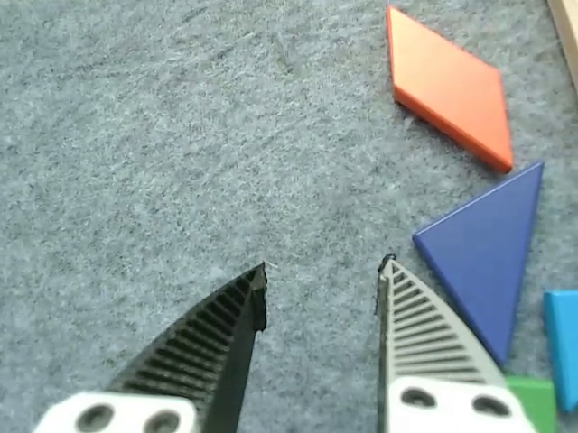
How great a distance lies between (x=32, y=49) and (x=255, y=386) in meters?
0.194

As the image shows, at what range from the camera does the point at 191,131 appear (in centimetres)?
17.3

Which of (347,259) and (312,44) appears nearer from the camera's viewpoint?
(347,259)

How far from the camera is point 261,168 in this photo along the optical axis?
162 millimetres

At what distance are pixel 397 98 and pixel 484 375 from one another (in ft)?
0.332

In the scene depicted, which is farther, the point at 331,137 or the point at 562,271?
the point at 331,137

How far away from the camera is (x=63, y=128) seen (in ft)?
0.623

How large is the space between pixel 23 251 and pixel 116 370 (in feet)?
0.230

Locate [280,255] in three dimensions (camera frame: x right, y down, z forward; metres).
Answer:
(-0.003, 0.015, 0.153)

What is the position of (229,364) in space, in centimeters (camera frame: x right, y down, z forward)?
(-1.3, 3.4, 9.3)

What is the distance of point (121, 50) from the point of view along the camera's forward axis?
19.1cm

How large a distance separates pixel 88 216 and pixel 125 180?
2.3 centimetres

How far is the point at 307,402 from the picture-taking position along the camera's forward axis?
0.460 ft

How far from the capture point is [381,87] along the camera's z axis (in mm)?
156

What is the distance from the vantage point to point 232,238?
6.24 inches

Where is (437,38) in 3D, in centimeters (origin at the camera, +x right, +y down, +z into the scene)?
(5.3, -6.3, 14.5)

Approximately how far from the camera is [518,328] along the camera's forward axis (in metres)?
0.130

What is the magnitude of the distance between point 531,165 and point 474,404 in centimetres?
8.8

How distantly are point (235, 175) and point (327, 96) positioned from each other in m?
0.048

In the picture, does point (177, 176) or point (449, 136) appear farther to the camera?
point (177, 176)

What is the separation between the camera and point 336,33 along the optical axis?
0.166 metres
